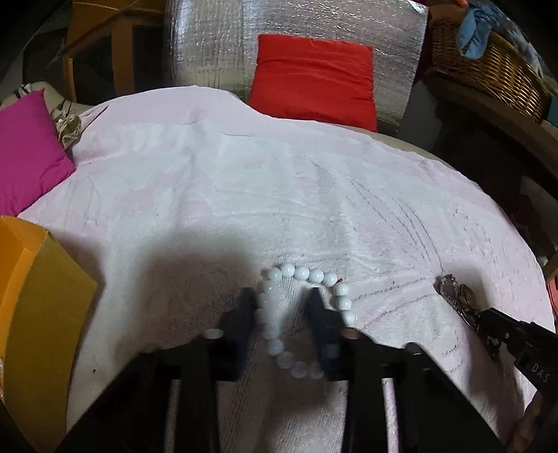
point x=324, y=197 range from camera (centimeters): 21
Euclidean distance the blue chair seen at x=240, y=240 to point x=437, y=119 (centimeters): not found
